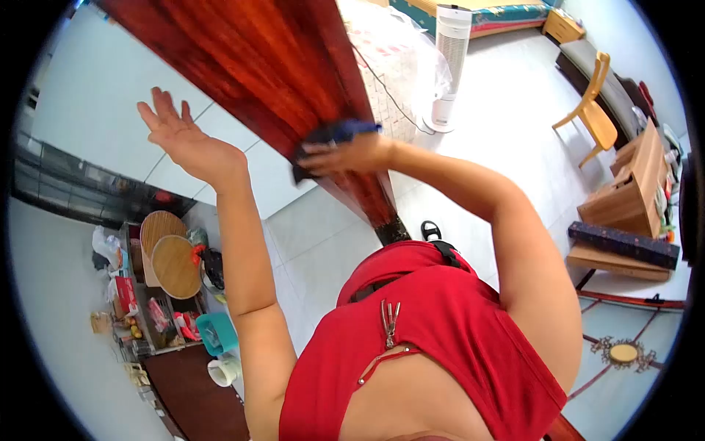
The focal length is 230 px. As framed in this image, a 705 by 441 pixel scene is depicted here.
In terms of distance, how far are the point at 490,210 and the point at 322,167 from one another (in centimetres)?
31.0

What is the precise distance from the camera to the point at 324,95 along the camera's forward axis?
304mm

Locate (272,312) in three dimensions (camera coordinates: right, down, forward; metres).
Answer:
(-0.131, 0.169, 0.322)

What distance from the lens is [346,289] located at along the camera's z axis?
1.452 feet

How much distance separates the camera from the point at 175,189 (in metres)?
0.911

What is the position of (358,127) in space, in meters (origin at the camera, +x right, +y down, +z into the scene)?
(0.009, -0.133, 0.355)

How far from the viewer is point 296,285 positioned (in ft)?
4.736

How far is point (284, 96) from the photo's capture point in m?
0.268

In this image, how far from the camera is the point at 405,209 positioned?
1450mm

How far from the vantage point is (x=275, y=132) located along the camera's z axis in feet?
1.068

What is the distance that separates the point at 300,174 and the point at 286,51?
25.0 cm

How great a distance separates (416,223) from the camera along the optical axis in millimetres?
1429

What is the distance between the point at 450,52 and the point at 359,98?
86.6 centimetres

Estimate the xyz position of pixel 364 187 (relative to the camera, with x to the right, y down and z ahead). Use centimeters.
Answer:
(3.9, -7.3, 77.2)

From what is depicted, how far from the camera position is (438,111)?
139.9cm

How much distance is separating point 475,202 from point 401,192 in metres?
1.150
